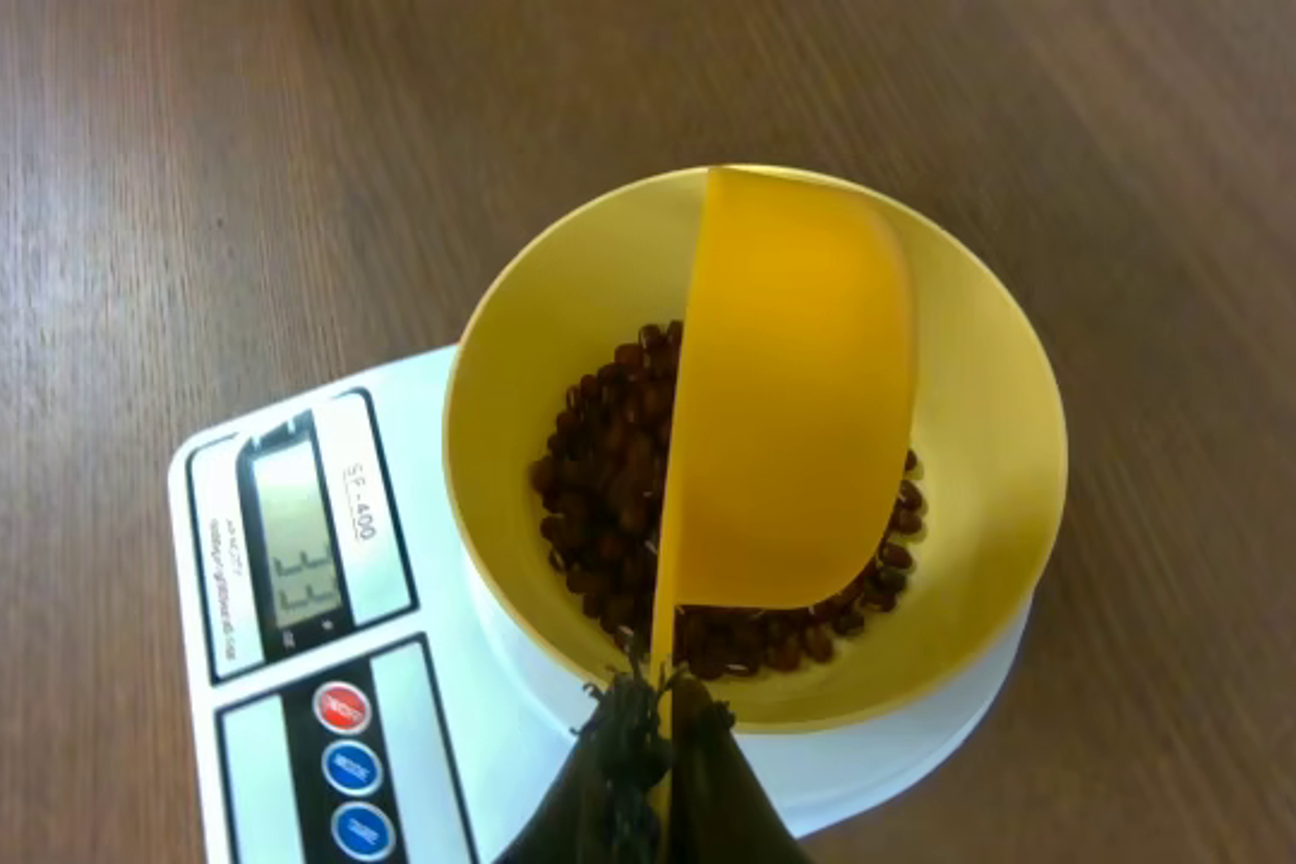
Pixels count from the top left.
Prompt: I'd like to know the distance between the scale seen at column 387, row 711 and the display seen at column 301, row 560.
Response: approximately 0.048 m

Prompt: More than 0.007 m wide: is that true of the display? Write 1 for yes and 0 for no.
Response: 1

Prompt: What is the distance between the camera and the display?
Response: approximately 0.205 m

